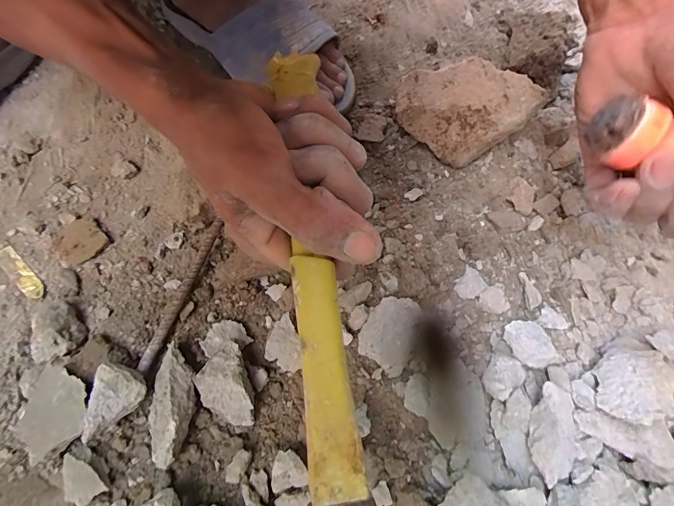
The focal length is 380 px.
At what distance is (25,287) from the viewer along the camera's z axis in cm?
29.8

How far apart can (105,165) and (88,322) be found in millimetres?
153

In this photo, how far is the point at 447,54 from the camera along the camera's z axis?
1.382 ft

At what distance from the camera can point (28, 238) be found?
31.5cm

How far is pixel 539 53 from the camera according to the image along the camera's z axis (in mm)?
378

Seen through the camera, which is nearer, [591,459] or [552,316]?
[591,459]

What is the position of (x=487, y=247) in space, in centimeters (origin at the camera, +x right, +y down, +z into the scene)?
(12.8, -0.4, 32.1)

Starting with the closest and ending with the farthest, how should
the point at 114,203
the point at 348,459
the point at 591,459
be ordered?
the point at 348,459
the point at 591,459
the point at 114,203

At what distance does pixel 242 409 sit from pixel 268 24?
1.163 feet

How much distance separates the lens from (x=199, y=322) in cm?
29.3

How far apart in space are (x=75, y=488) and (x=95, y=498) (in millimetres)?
14

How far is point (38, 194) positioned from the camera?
0.335 meters

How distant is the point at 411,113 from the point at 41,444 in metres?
0.366

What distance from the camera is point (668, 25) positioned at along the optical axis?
0.180 metres

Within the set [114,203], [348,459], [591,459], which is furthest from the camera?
[114,203]

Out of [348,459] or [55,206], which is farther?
[55,206]

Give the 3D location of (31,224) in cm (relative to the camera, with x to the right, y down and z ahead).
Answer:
(-25.7, -2.4, 31.8)

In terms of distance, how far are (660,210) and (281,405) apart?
0.262m

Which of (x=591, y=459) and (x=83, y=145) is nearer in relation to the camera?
(x=591, y=459)

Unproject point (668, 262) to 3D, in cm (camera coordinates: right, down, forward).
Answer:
(28.5, 0.8, 32.4)

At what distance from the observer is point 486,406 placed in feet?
0.901

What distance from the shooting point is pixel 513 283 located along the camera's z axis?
31.3 centimetres

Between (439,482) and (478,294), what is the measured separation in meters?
0.135
